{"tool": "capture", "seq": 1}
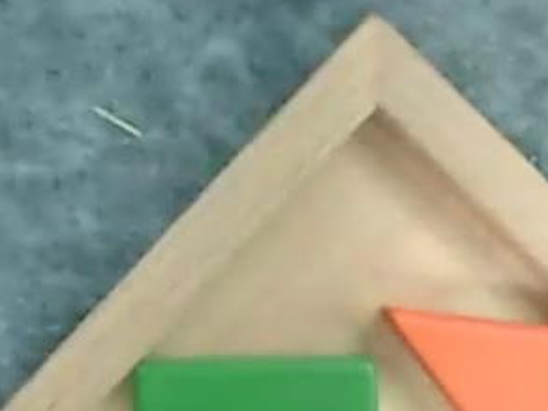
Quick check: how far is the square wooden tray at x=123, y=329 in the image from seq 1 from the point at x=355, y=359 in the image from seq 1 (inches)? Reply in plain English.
It comes to 1.3 inches.
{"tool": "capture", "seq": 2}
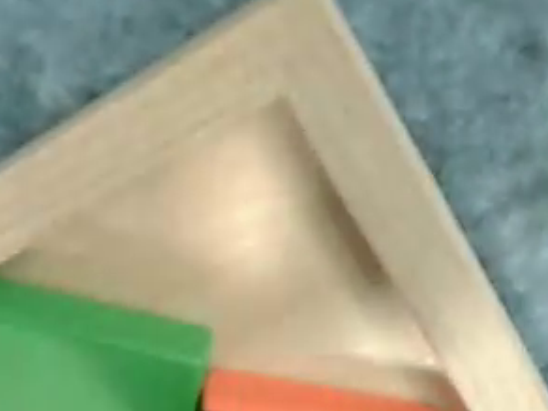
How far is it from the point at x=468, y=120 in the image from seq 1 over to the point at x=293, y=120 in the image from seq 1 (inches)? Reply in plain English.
I'd say 1.0 inches.
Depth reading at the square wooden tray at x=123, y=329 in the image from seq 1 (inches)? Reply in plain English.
Maybe 4.8 inches.
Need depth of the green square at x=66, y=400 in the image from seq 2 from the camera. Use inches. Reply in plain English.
Roughly 4.6 inches.
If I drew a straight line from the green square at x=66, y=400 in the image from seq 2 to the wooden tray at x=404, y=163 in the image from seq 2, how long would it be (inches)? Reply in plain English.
Roughly 2.2 inches.
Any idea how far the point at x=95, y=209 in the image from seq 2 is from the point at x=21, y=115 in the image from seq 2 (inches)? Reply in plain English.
The distance is about 0.6 inches.
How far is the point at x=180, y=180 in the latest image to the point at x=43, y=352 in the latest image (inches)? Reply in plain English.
It's about 1.2 inches.
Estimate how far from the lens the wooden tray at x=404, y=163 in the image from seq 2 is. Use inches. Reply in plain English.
Maybe 4.0 inches.
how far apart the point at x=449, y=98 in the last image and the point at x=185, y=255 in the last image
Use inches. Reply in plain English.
I'd say 1.6 inches.
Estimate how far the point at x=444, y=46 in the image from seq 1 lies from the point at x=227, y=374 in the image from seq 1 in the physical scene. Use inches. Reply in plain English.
My estimate is 2.4 inches.
